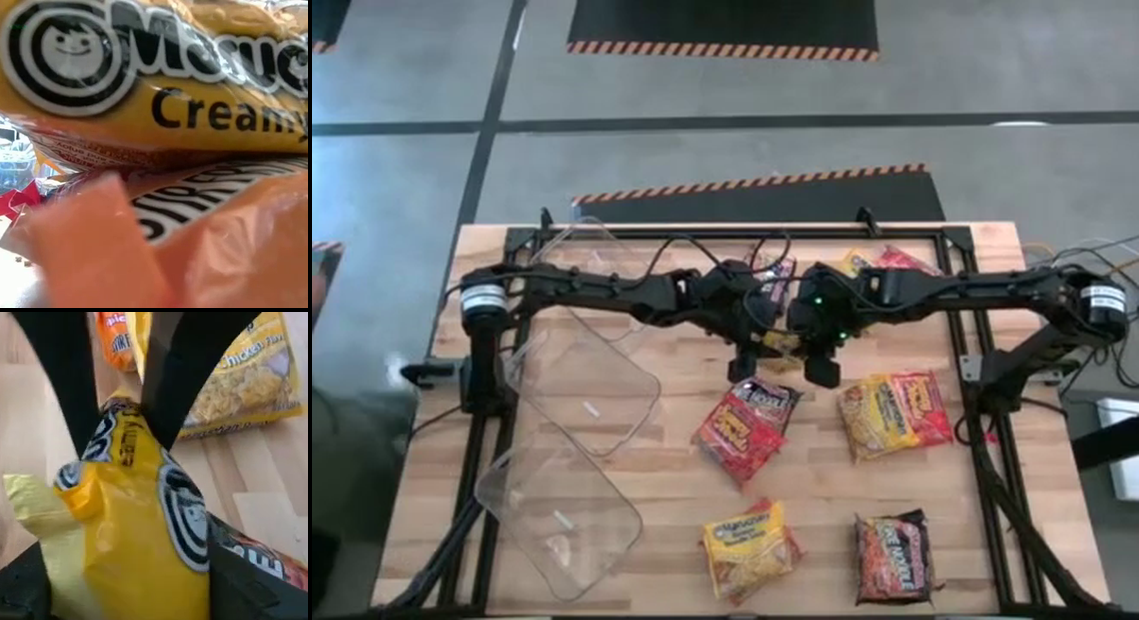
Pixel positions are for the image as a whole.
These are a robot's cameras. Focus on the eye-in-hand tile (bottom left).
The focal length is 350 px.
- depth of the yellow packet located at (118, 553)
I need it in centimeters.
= 7.0
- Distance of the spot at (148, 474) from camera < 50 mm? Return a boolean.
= false
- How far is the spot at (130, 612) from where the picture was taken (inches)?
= 2.8
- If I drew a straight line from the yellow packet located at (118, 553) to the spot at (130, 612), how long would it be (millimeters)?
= 13
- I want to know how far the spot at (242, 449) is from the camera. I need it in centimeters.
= 28.5
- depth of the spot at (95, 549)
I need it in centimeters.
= 7.0
